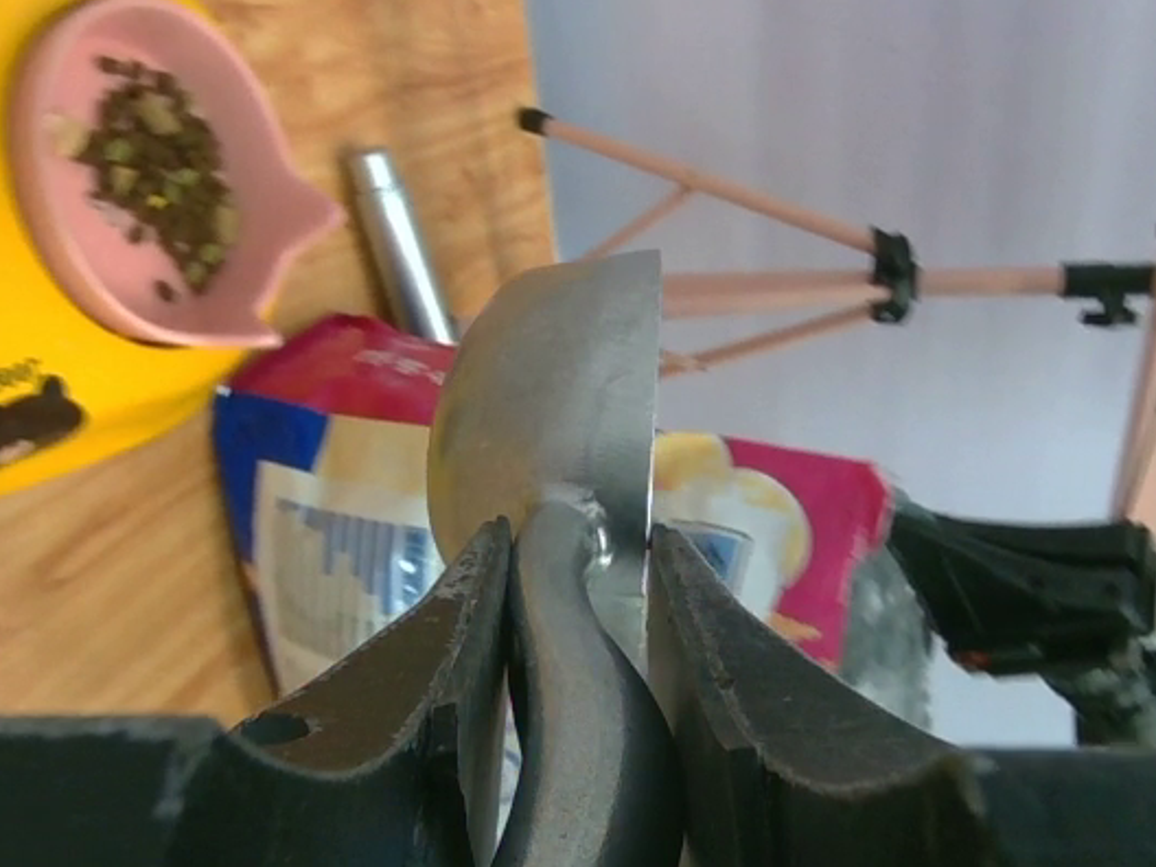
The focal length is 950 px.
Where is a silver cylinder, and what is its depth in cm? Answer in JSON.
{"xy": [403, 268], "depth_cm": 56.3}
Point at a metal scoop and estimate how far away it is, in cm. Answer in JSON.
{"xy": [539, 447], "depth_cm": 15.6}
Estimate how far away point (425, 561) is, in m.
0.402
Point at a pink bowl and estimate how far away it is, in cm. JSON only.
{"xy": [141, 27], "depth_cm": 35.4}
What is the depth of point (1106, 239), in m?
0.786
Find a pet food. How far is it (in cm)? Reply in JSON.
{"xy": [147, 152], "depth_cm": 36.7}
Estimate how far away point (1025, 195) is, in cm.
79.1
